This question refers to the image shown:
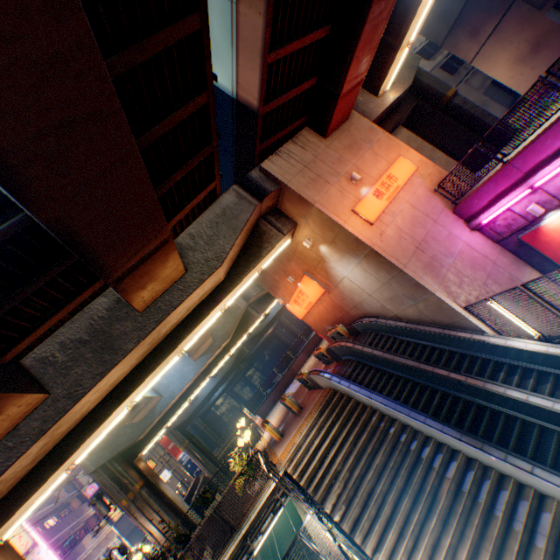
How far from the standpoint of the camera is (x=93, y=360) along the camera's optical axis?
8.74 meters

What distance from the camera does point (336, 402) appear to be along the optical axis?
12859 millimetres

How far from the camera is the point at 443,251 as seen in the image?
11922 millimetres

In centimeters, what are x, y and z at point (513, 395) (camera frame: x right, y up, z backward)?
(718, -354, -862)

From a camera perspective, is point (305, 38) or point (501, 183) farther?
point (501, 183)

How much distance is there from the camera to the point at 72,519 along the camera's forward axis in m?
31.8

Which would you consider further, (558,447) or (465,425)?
(465,425)

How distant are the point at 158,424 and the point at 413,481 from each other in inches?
751

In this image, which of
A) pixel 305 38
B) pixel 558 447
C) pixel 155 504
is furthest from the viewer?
pixel 155 504

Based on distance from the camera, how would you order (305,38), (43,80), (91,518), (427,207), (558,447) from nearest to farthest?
(43,80)
(558,447)
(305,38)
(427,207)
(91,518)

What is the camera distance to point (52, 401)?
322 inches

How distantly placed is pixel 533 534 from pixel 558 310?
6.00m

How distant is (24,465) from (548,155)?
18835 millimetres

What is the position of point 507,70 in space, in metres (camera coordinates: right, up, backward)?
(18.95, 17.42, -23.28)

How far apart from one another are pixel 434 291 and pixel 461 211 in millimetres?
4283

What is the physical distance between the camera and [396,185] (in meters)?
12.9

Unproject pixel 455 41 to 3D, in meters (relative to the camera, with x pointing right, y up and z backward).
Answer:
(15.07, 20.48, -24.05)

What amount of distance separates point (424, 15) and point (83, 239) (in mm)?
17926

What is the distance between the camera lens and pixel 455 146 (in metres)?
19.1

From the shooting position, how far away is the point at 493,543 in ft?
23.3

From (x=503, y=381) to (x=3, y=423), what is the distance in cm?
1561

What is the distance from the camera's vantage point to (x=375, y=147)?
13.8 meters

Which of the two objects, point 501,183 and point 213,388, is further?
point 213,388
